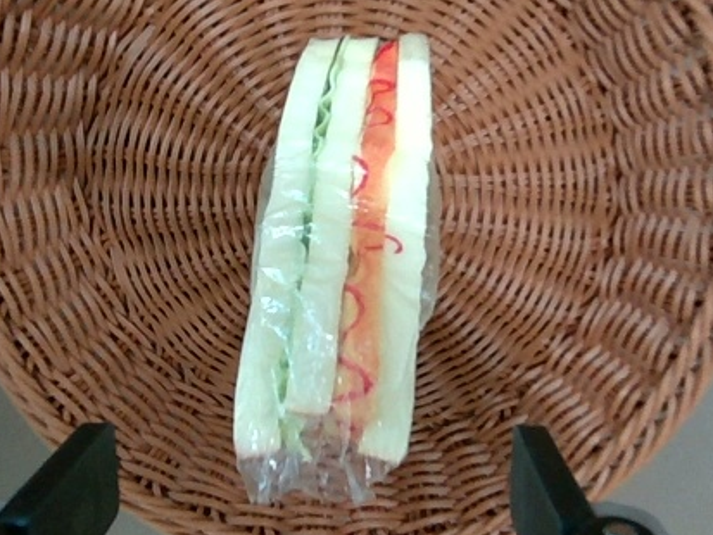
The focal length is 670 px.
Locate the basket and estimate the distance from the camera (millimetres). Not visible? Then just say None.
column 625, row 59, 241 millimetres
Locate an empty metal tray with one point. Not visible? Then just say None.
None
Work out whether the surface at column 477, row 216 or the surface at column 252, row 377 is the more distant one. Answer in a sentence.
Of the surface at column 477, row 216 and the surface at column 252, row 377, the one sitting further away is the surface at column 477, row 216.
